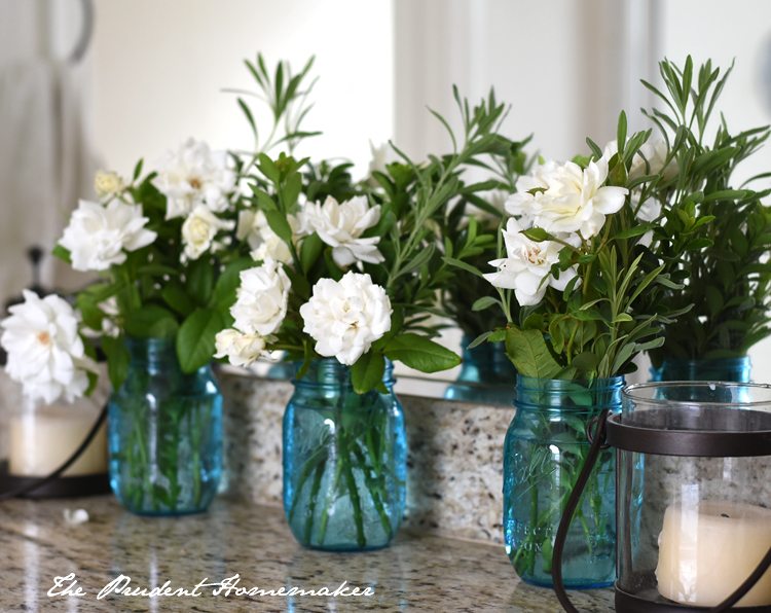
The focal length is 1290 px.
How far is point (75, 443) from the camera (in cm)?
112.4
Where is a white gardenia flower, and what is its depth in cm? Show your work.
Location: (567, 197)
Opposite edges: (507, 203), (625, 195)
Apparent size = √((625 - 507)² + (203 - 195)²) = 118 px
True size ≈ 6.8 cm
Distance = focal length · true size / apparent size = 1290 · 6.8 / 118 = 74.3 cm
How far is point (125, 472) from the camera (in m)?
1.045
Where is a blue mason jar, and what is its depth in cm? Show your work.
Location: (553, 480)
Opposite edges: (557, 380), (565, 585)
Apparent size = √((565 - 557)² + (585 - 380)²) = 205 px
True size ≈ 12.9 cm
Distance = focal length · true size / apparent size = 1290 · 12.9 / 205 = 81.2 cm
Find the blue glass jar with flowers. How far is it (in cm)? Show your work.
Location: (580, 335)
Opposite edges: (543, 582), (621, 117)
Apparent size = √((621 - 543)² + (582 - 117)²) = 471 px
True size ≈ 29.0 cm
Distance = focal length · true size / apparent size = 1290 · 29.0 / 471 = 79.4 cm
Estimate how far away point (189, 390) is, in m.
1.052
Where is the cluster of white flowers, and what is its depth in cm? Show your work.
Location: (556, 215)
Opposite edges: (507, 287), (601, 157)
Apparent size = √((601 - 507)² + (287 - 157)²) = 160 px
True size ≈ 9.3 cm
Distance = focal length · true size / apparent size = 1290 · 9.3 / 160 = 75.0 cm
